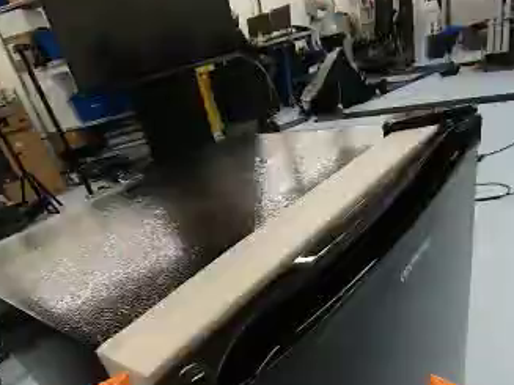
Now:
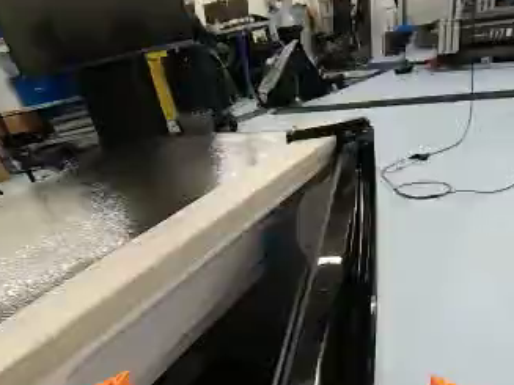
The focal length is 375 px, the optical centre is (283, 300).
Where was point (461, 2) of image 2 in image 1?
[510, 0]
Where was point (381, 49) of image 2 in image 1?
[424, 52]
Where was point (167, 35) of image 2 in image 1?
[215, 49]
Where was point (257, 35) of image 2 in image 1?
[298, 45]
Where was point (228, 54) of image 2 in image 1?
[271, 64]
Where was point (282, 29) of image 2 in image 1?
[325, 37]
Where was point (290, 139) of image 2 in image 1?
[387, 130]
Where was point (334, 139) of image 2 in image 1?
[437, 127]
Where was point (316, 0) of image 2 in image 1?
[357, 8]
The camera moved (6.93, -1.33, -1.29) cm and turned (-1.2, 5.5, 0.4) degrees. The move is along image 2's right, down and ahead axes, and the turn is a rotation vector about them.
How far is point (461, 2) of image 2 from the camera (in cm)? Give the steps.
Same point in image 1: (510, 0)
Lens distortion: too large to triangulate
Depth ≈ 553.0 cm
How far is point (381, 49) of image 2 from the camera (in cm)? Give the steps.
Same point in image 1: (424, 52)
Lens distortion: small
Corrected for the turn = (424, 52) rotated by (1.2, -5.5, -0.4) degrees = (384, 48)
Disparity in x = 384 - 381 = 3 px, too small to triangulate
Depth ≈ 741.8 cm
